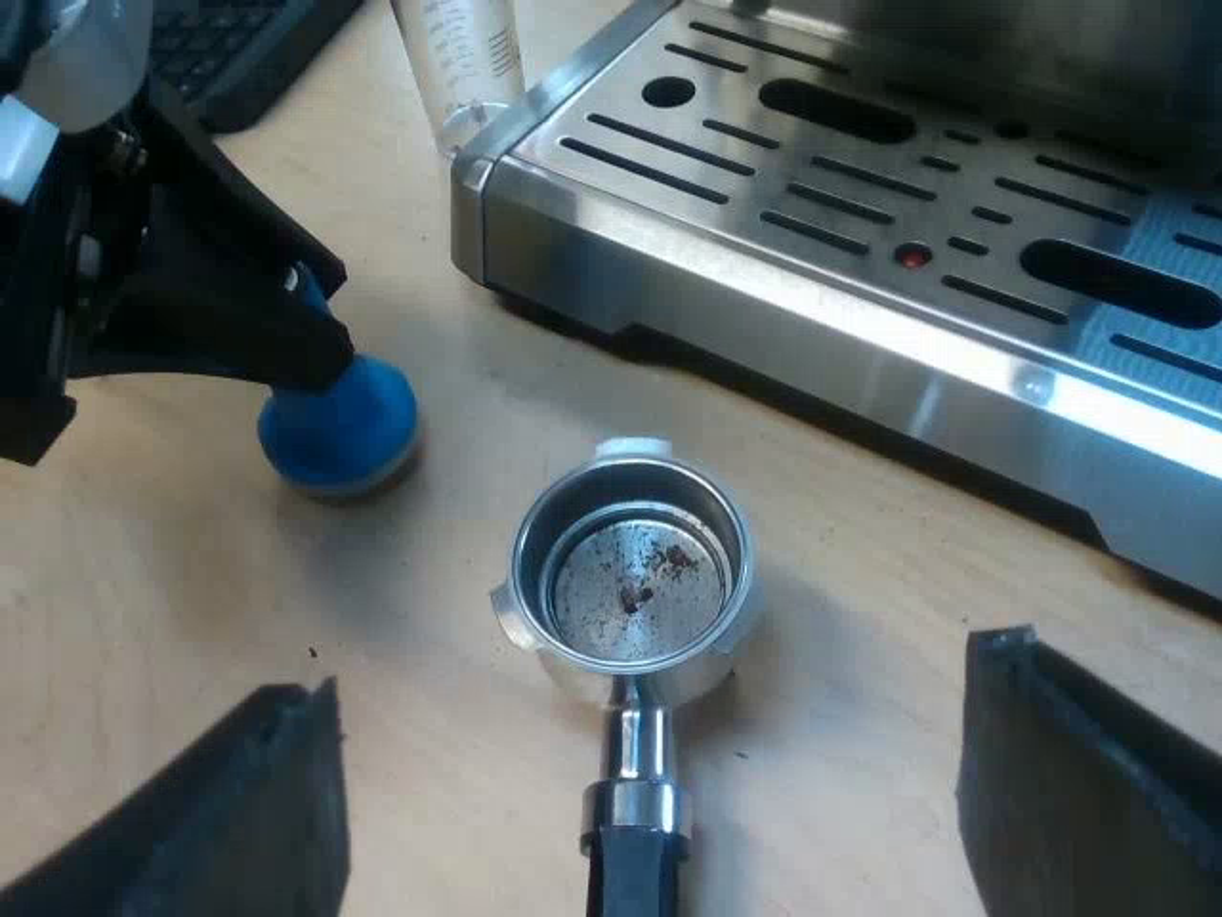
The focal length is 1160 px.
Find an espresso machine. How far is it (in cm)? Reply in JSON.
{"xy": [936, 214], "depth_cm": 35.4}
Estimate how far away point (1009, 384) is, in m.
0.314
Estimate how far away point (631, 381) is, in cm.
40.2
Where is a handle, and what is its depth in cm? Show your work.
Position in the image: (634, 860)
Edge pixels: (590, 872), (676, 872)
Apparent span = 676 - 590 = 86 px
Real span ≈ 1.9 cm
Distance = focal length · real span / apparent span = 1160 · 1.9 / 86 = 25.6 cm
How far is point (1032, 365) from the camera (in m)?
0.314
